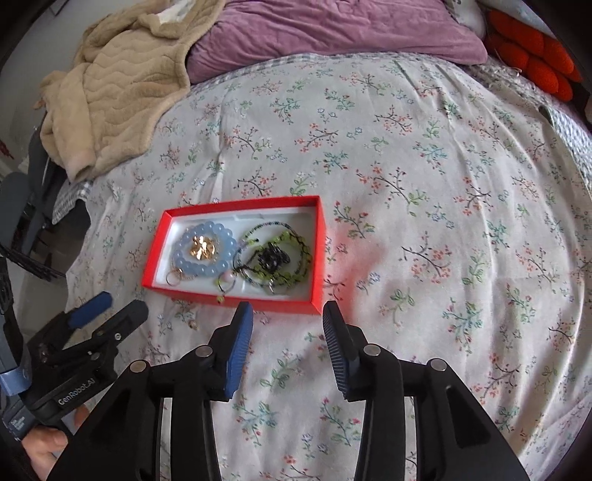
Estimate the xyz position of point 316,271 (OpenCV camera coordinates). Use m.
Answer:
(0.020, 0.015, 0.169)

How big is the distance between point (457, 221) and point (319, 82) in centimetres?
28.9

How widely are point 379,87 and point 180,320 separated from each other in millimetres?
423

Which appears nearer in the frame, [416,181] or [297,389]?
[297,389]

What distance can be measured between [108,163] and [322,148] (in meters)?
0.540

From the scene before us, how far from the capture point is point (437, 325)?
16.3 centimetres

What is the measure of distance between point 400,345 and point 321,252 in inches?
4.23

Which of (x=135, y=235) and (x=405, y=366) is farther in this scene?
(x=135, y=235)

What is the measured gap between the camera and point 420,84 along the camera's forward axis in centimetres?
24.3

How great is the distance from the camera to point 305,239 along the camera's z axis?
19.2cm

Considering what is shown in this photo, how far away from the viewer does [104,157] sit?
42.1 cm

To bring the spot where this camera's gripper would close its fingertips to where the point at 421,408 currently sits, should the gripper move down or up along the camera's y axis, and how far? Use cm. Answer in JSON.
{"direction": "down", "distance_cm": 1.7}

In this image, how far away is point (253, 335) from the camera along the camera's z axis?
0.675 ft

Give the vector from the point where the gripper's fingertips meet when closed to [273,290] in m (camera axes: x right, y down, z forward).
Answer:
(-0.015, -0.003, 0.058)

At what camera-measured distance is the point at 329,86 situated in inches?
11.15

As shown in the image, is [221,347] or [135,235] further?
[135,235]

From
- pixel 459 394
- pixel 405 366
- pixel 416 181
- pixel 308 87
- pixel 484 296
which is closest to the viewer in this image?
pixel 459 394

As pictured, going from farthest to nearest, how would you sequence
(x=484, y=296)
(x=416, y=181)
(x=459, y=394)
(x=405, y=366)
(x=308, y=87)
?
(x=308, y=87) → (x=416, y=181) → (x=484, y=296) → (x=405, y=366) → (x=459, y=394)

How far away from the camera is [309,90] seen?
29.1 cm

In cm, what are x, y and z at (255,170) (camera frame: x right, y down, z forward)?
(-4.7, -10.7, 28.9)

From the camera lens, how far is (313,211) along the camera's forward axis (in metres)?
0.199

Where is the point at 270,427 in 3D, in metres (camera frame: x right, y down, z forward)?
(-0.019, 0.168, 0.168)

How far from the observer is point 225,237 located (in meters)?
0.213

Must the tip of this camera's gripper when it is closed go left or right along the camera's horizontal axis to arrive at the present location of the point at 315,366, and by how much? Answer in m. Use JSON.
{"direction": "right", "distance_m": 0.021}

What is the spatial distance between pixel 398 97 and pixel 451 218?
0.201 m

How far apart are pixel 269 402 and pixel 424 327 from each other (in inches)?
6.19

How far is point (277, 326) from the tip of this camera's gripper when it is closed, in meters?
0.084
